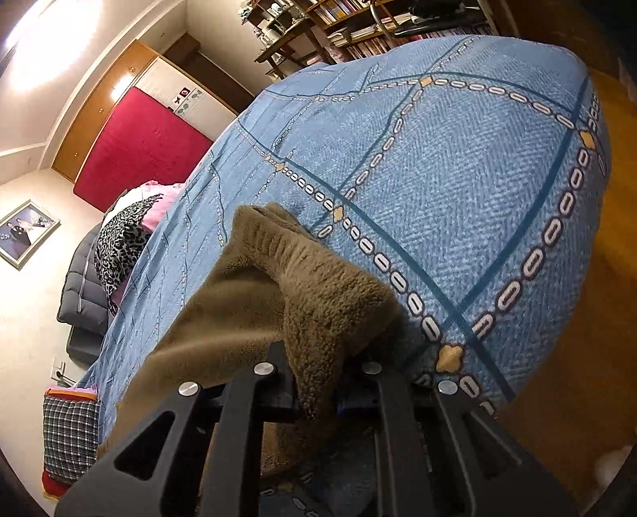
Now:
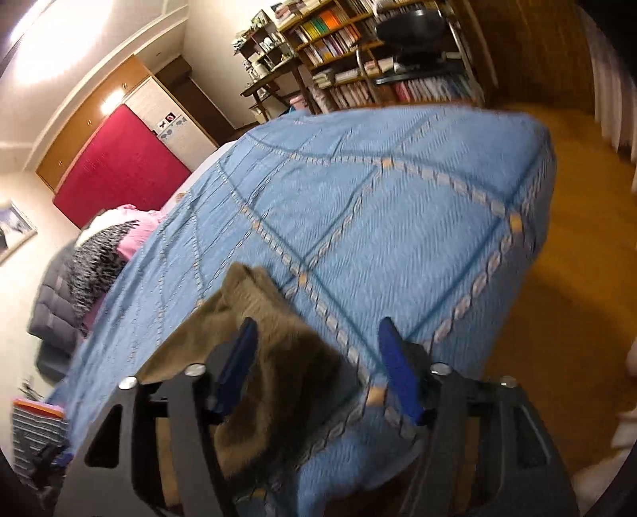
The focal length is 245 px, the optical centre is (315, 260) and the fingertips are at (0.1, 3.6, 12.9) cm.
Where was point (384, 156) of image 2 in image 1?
[421, 75]
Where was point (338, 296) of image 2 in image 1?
[387, 227]
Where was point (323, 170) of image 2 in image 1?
[352, 103]
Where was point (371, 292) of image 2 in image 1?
[431, 217]
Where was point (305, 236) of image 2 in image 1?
[338, 167]
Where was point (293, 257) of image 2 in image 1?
[325, 190]
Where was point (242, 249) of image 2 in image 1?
[267, 192]
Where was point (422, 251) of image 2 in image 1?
[489, 163]
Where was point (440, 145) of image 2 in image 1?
[484, 61]
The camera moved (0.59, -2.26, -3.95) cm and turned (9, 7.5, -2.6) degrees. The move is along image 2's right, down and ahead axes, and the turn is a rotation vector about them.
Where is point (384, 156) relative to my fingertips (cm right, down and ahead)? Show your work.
In image 1: (421, 75)
Lens distortion: too large to triangulate
Depth by eye ≈ 22.4 cm
Right of the camera ≈ 7.0 cm
Down from the camera ≈ -10.6 cm
From the fingertips = (right, down, depth) − fingertips = (7.0, -10.6, 22.4) − (0.1, 3.6, 12.9) = (6.9, -14.2, 9.5) cm
Would closing now pinch that exact spot? no
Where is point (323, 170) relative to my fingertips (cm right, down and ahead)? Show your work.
In image 1: (352, 103)
Lens distortion: too large to triangulate
Depth by eye ≈ 30.2 cm
Right of the camera ≈ 1.1 cm
Down from the camera ≈ -11.8 cm
From the fingertips = (right, down, depth) − fingertips = (1.1, -11.8, 30.2) − (0.1, 3.6, 12.9) = (1.0, -15.4, 17.3) cm
Would closing now pinch that exact spot? no
